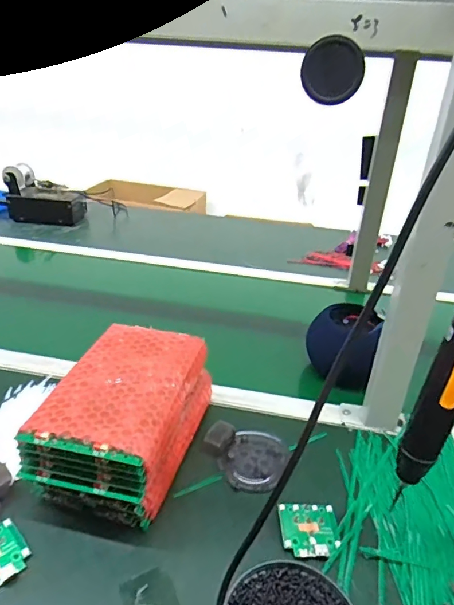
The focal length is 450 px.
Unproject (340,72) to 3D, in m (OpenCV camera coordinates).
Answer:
(0.113, -0.229, 0.447)

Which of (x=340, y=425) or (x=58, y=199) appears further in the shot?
(x=58, y=199)

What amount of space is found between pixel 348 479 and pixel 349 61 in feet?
1.489

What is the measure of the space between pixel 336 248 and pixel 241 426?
2.299 ft

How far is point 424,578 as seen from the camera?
423 mm

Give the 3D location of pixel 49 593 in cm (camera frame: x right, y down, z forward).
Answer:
(-15.8, 25.9, 40.0)

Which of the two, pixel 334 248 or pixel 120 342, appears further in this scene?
pixel 334 248

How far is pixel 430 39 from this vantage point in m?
0.440

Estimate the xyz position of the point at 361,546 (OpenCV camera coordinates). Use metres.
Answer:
(0.133, 0.242, 0.445)

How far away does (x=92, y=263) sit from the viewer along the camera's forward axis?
50.03 inches

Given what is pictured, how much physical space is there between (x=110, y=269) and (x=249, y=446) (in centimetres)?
81.4

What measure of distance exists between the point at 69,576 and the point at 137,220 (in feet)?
3.726

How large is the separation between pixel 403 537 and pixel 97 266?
40.31 inches

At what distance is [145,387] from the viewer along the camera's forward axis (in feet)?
1.559

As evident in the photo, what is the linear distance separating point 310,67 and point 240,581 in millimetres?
499

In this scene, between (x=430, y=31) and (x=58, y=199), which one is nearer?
(x=430, y=31)

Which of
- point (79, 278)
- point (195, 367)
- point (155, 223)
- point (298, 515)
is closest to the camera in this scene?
point (298, 515)

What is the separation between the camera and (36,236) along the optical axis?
3.981 ft

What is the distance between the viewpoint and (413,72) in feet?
2.603

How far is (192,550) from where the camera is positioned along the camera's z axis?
0.442m

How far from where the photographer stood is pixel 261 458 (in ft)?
1.760

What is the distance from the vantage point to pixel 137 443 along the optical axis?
40.9 centimetres

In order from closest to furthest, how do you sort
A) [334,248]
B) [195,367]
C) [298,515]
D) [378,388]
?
[298,515]
[195,367]
[378,388]
[334,248]
